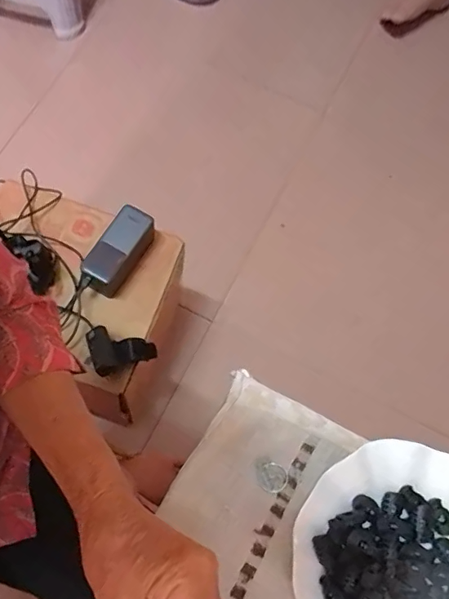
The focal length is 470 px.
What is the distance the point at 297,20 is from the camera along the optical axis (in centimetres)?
152.8

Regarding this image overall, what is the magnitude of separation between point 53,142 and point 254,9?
3.035ft

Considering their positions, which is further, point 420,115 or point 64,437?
point 420,115

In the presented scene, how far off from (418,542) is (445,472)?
0.197 feet

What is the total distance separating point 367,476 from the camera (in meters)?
0.372

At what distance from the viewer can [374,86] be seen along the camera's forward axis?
150.0cm

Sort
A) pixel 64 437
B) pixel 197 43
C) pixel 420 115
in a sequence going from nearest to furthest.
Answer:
1. pixel 64 437
2. pixel 420 115
3. pixel 197 43

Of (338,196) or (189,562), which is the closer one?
(189,562)

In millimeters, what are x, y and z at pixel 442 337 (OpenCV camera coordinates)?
(615, 141, 1441)

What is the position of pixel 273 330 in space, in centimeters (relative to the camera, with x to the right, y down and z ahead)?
(18.4, 16.4, 194.2)

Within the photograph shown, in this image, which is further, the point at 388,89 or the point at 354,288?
the point at 354,288

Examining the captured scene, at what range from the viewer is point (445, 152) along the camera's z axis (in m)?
1.462

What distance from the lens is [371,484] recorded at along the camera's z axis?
0.372m

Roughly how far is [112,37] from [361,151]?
37.51 inches

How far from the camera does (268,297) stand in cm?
195.9

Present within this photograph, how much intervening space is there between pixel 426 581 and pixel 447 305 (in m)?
1.308

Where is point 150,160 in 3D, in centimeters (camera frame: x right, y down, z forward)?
(-29.9, -48.5, 192.3)

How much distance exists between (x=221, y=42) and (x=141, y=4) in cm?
33.2

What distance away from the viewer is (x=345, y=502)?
0.362 meters

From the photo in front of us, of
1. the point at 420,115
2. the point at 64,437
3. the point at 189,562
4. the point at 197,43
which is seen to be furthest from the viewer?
the point at 197,43

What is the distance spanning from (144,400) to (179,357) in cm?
11.1

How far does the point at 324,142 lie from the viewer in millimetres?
1590

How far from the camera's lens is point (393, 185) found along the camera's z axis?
1.571 m
